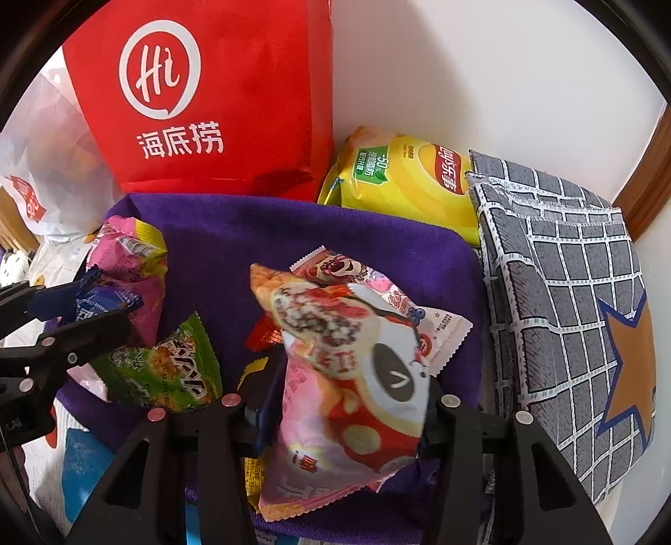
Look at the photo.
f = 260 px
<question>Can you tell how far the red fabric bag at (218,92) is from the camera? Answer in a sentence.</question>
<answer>Measured from the camera, the red fabric bag at (218,92) is 11.5 cm away.</answer>
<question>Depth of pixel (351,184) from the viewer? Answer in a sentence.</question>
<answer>Looking through the camera, pixel (351,184) is about 19.0 cm away.</answer>
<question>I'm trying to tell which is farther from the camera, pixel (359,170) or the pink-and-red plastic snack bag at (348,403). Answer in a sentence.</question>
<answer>Comparing how far pixel (359,170) and the pink-and-red plastic snack bag at (348,403) are from the camera, the farther is pixel (359,170).</answer>
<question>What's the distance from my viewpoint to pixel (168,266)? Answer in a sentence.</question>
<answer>The scene depth at pixel (168,266) is 18.9 cm.</answer>
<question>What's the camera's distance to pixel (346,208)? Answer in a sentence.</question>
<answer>Seen from the camera, pixel (346,208) lies at a depth of 18.4 cm.</answer>
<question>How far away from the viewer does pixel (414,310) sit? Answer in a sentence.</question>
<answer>The z-distance from the camera to pixel (414,310) is 14.5 cm.</answer>
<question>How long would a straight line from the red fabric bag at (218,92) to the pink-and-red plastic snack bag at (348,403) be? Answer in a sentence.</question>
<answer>The Euclidean distance from the red fabric bag at (218,92) to the pink-and-red plastic snack bag at (348,403) measures 17.9 cm.</answer>
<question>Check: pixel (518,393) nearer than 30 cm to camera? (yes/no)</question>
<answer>yes</answer>
